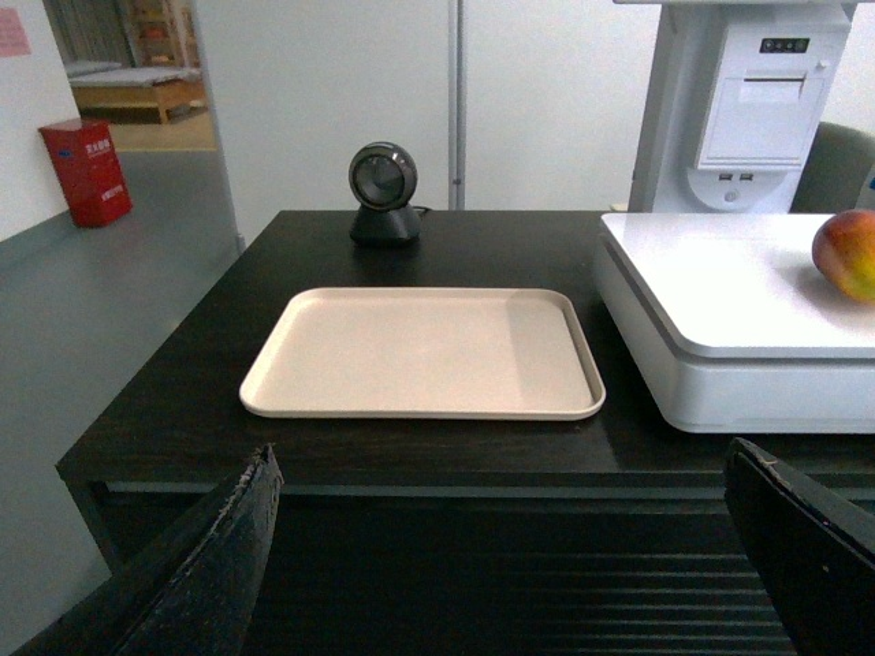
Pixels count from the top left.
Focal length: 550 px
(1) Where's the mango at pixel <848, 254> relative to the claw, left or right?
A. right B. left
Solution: A
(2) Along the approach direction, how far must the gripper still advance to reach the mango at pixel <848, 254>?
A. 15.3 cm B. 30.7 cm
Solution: B
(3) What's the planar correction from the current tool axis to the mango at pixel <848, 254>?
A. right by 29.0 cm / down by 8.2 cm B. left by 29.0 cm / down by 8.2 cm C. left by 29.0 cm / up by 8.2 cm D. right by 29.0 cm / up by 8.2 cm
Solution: A
